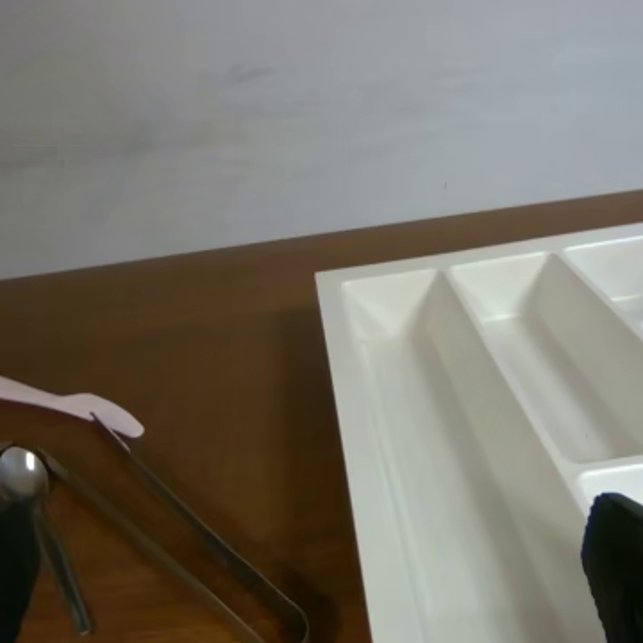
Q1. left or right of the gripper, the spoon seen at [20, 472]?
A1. left

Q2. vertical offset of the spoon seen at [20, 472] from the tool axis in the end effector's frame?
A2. 158 millimetres down

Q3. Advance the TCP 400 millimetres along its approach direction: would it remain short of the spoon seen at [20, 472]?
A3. no

